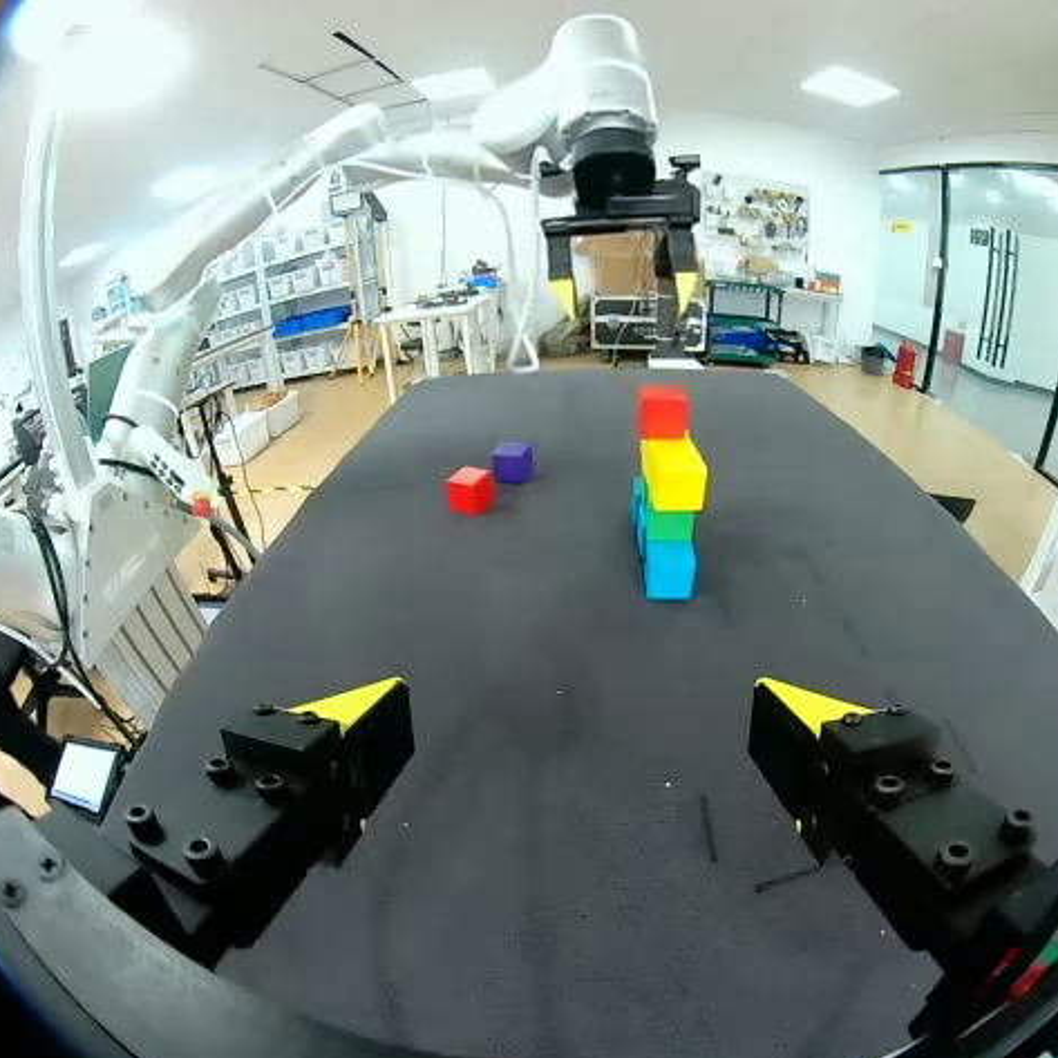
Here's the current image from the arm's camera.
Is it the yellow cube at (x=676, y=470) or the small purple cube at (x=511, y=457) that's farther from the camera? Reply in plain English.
Ranking the yellow cube at (x=676, y=470) and the small purple cube at (x=511, y=457) by depth, the farther comes out as the small purple cube.
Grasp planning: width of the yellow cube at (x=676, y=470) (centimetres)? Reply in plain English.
The real-world width of the yellow cube at (x=676, y=470) is close to 3.6 centimetres.
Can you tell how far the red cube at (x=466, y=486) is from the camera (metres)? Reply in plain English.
Along the camera's viewing axis, the red cube at (x=466, y=486) is 0.393 metres out.
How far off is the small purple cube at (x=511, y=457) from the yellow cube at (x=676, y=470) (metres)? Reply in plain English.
Straight-line distance, the yellow cube at (x=676, y=470) to the small purple cube at (x=511, y=457): 0.207 metres.
